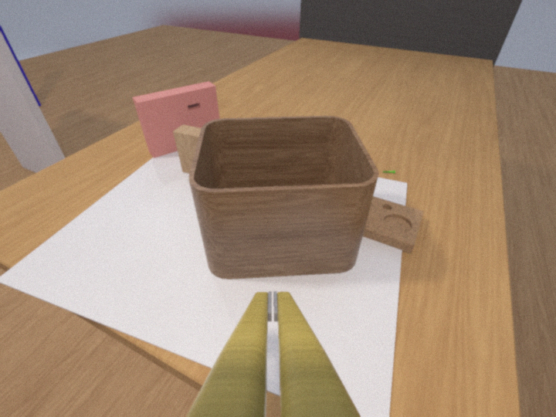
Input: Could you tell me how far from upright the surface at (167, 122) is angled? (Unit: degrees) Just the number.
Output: 0
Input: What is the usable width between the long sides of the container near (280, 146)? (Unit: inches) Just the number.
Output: 5
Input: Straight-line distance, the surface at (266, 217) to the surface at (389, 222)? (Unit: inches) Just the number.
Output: 8
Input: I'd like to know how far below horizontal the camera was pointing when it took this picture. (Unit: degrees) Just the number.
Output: 41
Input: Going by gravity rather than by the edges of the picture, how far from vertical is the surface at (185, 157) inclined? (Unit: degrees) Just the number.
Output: 0
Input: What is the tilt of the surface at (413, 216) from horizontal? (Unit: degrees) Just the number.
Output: 0
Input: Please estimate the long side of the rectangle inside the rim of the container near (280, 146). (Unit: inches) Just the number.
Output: 6
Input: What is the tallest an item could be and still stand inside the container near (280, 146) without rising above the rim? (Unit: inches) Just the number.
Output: 5
